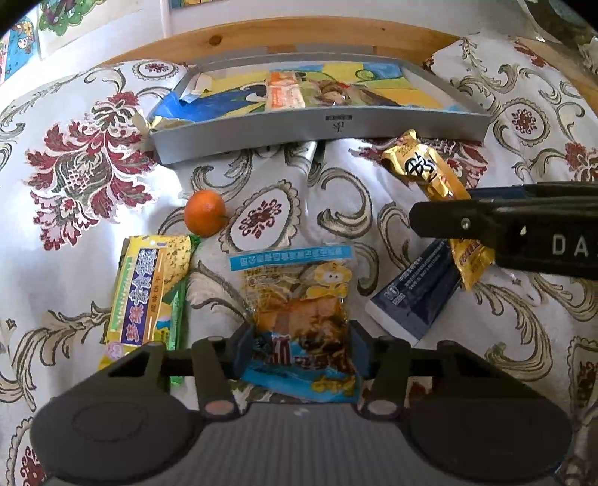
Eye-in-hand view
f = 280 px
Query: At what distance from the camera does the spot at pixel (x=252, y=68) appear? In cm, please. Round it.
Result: 36cm from the camera.
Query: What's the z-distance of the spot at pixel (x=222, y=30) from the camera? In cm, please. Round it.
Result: Roughly 31cm.
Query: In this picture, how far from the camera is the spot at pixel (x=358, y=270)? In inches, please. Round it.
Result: About 7in from the camera.
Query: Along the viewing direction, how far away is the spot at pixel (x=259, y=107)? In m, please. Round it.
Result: 0.29m or so.
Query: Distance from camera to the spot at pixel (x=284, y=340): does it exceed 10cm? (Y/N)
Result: Y
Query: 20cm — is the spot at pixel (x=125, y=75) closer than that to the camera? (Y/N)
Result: N
